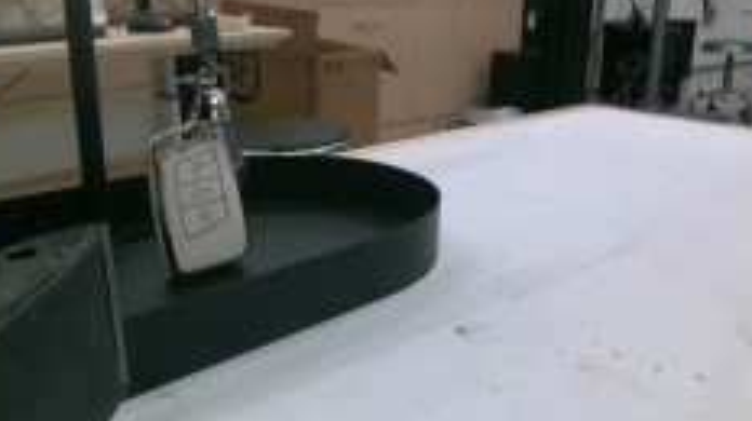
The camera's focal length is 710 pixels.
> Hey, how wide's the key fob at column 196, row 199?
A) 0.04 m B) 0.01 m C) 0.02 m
A) 0.04 m
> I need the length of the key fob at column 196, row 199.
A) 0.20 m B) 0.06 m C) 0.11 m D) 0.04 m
B) 0.06 m
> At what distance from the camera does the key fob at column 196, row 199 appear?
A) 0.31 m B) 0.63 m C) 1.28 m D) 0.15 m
A) 0.31 m
